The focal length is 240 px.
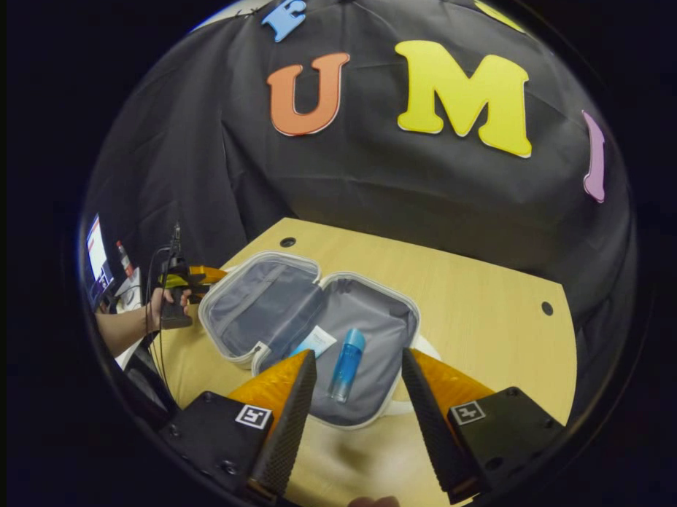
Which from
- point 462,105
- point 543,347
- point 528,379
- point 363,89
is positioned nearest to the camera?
point 528,379

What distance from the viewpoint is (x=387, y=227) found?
0.70 meters

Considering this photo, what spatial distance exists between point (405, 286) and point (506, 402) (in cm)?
48.3

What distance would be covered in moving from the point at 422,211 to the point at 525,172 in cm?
32.4

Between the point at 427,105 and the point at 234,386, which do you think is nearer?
the point at 234,386

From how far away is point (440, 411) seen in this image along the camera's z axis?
6.8 centimetres

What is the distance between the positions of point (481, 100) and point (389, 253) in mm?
543

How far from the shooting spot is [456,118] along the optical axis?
404 mm

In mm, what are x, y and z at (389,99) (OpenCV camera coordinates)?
(121, -459, 456)

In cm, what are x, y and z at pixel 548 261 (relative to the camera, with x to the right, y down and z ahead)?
(64.7, 2.3, 48.2)

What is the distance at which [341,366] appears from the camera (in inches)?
13.10

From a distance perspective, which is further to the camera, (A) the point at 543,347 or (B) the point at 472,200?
(B) the point at 472,200

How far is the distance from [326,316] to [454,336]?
26.6 centimetres

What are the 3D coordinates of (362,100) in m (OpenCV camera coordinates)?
(0.052, -0.471, 0.487)

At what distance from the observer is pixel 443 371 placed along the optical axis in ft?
0.34

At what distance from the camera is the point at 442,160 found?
19.37 inches

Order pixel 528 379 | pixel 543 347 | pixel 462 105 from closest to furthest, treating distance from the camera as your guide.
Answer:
pixel 528 379, pixel 543 347, pixel 462 105

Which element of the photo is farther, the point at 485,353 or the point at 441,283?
the point at 441,283

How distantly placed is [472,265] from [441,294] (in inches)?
6.88

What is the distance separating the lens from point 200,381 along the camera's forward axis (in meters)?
0.33

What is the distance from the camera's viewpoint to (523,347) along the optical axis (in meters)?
0.33

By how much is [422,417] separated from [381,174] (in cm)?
62.6

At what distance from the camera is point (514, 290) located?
474mm
